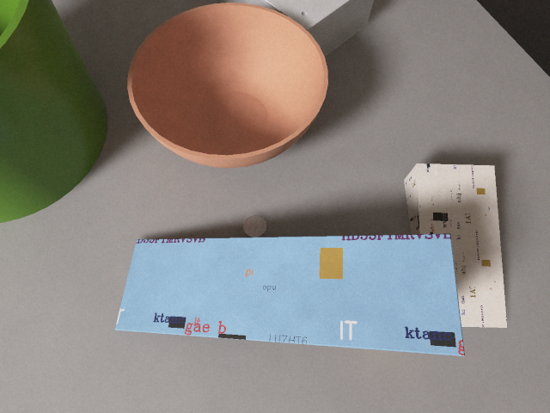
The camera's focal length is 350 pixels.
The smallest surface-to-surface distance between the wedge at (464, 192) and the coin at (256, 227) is 11.1cm.
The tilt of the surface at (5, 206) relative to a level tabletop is 86°.
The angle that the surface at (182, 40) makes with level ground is 70°.
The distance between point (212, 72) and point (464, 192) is 22.9cm.
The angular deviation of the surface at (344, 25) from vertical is 0°.
